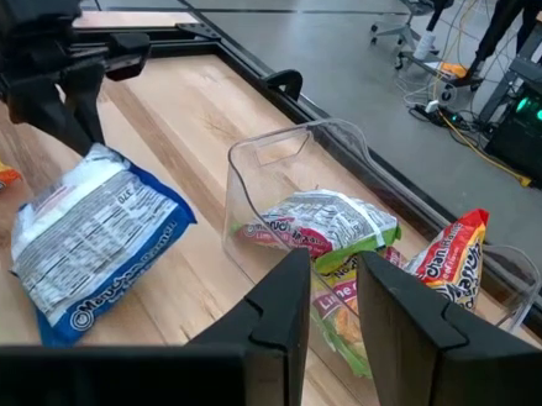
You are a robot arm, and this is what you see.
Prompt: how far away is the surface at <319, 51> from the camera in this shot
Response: Roughly 3315 millimetres.

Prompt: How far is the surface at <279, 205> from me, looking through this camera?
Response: Roughly 409 millimetres.

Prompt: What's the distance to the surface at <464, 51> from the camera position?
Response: Roughly 3378 millimetres.

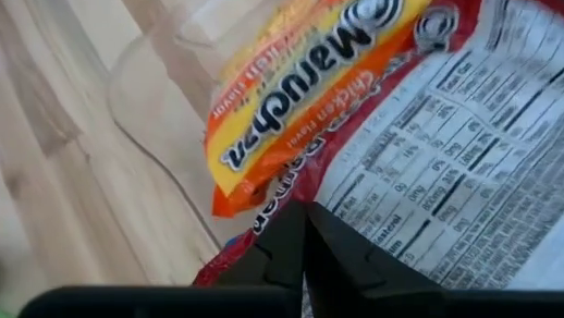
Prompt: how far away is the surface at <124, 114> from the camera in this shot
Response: Roughly 289 millimetres.

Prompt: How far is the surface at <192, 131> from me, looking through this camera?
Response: Roughly 273 millimetres.

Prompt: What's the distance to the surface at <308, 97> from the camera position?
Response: Roughly 145 millimetres.

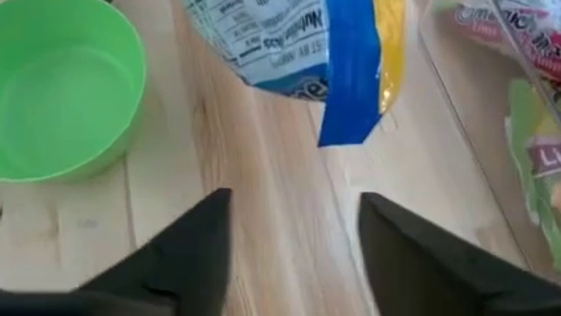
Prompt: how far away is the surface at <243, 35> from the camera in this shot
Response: Roughly 122 millimetres.

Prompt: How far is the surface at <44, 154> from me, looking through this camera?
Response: Roughly 256 millimetres.

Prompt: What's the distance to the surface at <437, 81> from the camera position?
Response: Roughly 297 millimetres.

